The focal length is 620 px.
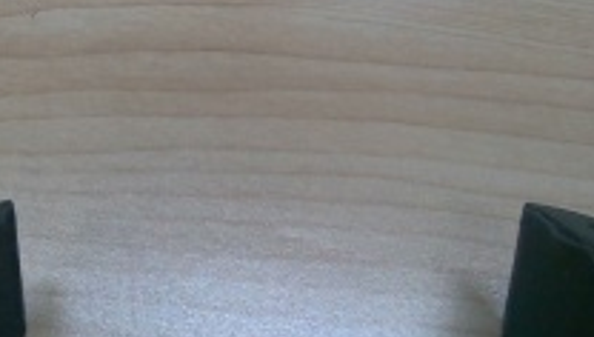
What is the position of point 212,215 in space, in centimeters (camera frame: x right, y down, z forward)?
(-1.6, 0.9, 11.6)

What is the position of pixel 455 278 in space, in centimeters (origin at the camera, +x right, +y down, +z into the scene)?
(2.8, 2.0, 11.7)

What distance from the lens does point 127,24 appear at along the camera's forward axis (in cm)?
13.7

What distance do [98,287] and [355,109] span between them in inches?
2.51

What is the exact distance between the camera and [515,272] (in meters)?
0.094

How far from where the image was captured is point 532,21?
0.501ft

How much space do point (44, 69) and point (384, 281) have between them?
82 millimetres

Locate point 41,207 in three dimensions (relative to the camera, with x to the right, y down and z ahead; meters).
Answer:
(-0.049, 0.007, 0.112)

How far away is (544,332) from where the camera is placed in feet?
0.288

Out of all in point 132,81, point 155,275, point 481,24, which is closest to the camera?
point 155,275

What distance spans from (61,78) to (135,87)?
16 millimetres

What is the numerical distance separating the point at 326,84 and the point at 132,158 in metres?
0.045

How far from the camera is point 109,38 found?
134 millimetres

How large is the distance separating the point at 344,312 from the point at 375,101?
0.155ft

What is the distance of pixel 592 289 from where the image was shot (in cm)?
7.9

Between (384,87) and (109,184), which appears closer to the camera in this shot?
(109,184)

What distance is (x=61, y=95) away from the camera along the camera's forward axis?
12.5 cm

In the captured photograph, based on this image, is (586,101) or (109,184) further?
(586,101)

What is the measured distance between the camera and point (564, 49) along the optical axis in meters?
0.149

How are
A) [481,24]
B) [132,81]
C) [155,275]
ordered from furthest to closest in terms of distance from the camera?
1. [481,24]
2. [132,81]
3. [155,275]

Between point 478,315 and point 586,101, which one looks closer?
point 478,315

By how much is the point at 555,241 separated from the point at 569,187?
1.98 inches

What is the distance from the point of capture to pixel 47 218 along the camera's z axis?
0.111 meters
